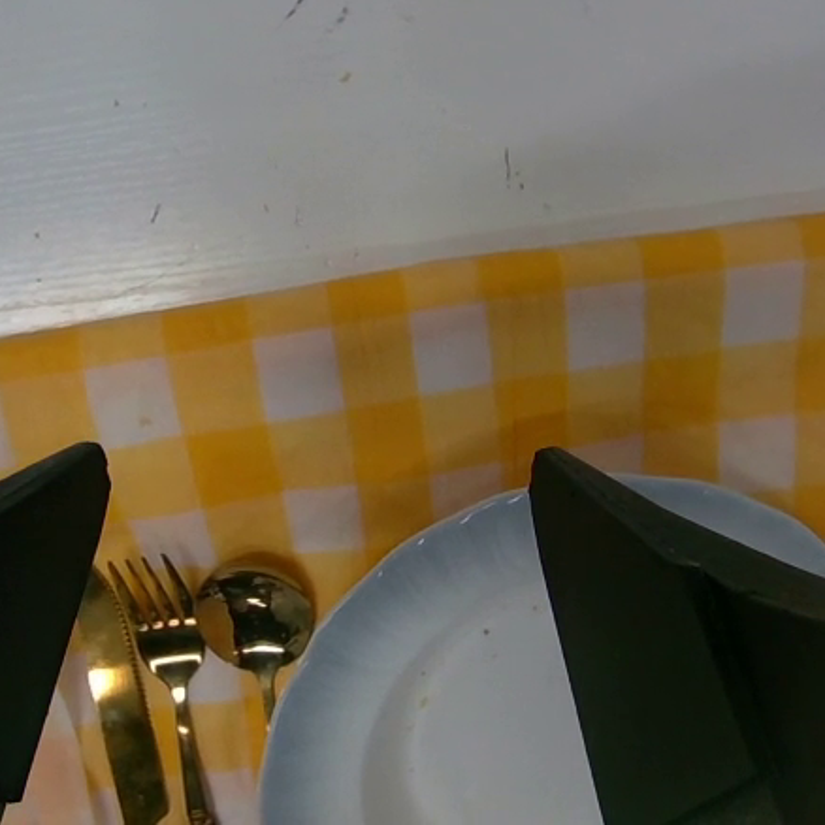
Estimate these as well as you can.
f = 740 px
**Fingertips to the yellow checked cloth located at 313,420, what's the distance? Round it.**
0.08 m

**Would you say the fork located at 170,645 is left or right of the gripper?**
left

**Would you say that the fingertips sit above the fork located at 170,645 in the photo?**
yes

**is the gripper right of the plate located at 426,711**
no

